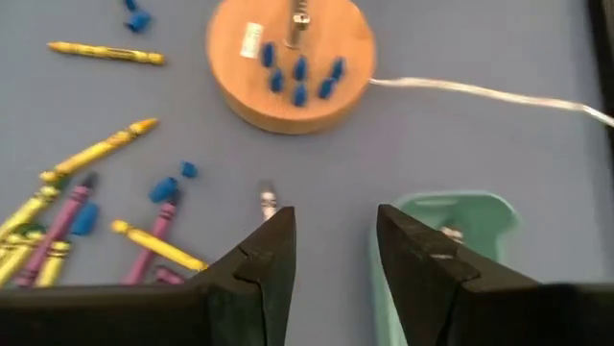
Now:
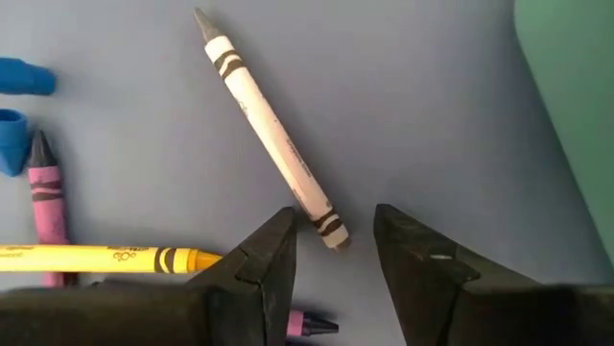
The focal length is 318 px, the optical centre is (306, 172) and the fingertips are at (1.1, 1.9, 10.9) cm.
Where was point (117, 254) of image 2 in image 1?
[185, 255]
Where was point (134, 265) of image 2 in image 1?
[188, 263]
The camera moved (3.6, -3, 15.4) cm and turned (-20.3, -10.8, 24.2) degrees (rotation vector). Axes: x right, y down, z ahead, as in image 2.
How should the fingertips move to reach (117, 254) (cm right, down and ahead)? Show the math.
Match in image 1: (185, 255)
Lens distortion: small
Corrected for the turn = (185, 255) rotated by (20.3, 10.8, -24.2) degrees = (270, 169)
Disparity in x = 270 − 117 = 153 px
Pixels from centre = 270 − 306 = -36 px
Depth = (focal length × move right − pixels from centre × move ahead) ÷ disparity = (318 × 3.6 − (-36) × 15.4) ÷ 153 = (1144.8 − (-554.4)) ÷ 153 = 1699.2 ÷ 153 = 11.1 cm
Right of the camera = (x − centre x) × depth ÷ focal length = (117 − 306) × 11.1 ÷ 318 = -6.6 cm
Down from the camera = (y − centre y) × depth ÷ focal length = (254 − 172) × 11.1 ÷ 318 = 2.9 cm
From the fingertips = (right, down, depth) − fingertips = (-6.6, 2.9, 11.1) − (1.1, 1.9, 10.9) = (-7.7, 1.0, 0.2) cm
Between the fingers? no
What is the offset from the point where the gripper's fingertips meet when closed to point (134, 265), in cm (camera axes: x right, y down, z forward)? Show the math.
Match in image 1: (188, 263)
Lens distortion: small
Corrected for the turn = (188, 263) rotated by (20.3, 10.8, -24.2) degrees = (276, 174)
Disparity in x = 276 − 134 = 142 px
Pixels from centre = 276 − 306 = -30 px
Depth = (focal length × move right − pixels from centre × move ahead) ÷ disparity = (318 × 3.6 − (-30) × 15.4) ÷ 142 = (1144.8 − (-462)) ÷ 142 = 1606.8 ÷ 142 = 11.3 cm
Right of the camera = (x − centre x) × depth ÷ focal length = (134 − 306) × 11.3 ÷ 318 = -6.1 cm
Down from the camera = (y − centre y) × depth ÷ focal length = (265 − 172) × 11.3 ÷ 318 = 3.3 cm
From the fingertips = (right, down, depth) − fingertips = (-6.1, 3.3, 11.3) − (1.1, 1.9, 10.9) = (-7.2, 1.4, 0.4) cm
Between the fingers? no
